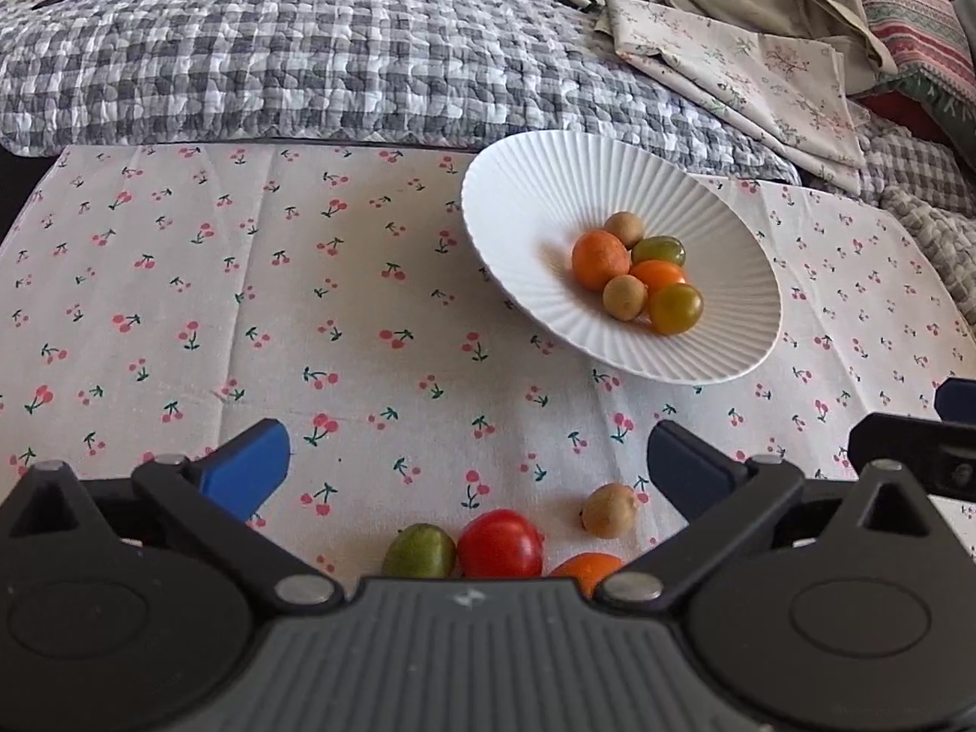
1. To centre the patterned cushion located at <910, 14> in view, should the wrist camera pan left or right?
right
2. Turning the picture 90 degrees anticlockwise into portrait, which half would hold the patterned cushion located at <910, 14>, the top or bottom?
top
